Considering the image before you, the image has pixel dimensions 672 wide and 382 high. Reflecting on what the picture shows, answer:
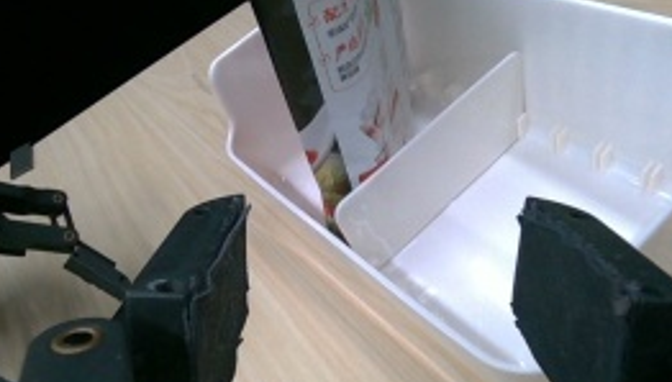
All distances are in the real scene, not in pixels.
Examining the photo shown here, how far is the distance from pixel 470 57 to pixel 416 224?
10.3 cm

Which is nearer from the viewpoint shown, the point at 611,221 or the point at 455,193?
the point at 611,221

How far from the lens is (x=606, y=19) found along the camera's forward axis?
237 millimetres

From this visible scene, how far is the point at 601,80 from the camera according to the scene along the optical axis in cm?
26.0

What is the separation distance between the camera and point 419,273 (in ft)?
0.940

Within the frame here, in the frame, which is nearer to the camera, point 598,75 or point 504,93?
point 598,75

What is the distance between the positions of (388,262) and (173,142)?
23.0 cm

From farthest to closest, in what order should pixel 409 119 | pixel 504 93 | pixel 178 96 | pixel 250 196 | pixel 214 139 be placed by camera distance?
1. pixel 178 96
2. pixel 214 139
3. pixel 250 196
4. pixel 409 119
5. pixel 504 93

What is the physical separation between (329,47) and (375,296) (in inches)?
5.47

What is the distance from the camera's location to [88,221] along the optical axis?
1.352ft

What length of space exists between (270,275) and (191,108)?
0.206 m

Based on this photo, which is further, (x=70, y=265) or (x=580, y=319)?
(x=70, y=265)

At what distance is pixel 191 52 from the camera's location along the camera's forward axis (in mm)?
534

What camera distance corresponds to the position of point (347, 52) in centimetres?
20.9

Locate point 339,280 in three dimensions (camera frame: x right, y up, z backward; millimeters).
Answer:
(2, -49, -303)

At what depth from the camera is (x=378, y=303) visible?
0.936 feet

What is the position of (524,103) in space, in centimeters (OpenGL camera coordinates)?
(10.3, 4.8, -30.7)

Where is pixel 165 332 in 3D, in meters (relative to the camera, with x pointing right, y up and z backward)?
(-0.021, -0.017, -0.068)

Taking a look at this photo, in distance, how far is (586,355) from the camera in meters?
0.078

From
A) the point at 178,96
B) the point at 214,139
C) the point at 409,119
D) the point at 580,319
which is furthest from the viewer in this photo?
the point at 178,96

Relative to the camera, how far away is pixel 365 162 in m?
0.249

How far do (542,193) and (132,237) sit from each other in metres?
0.268

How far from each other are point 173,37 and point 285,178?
48.0cm
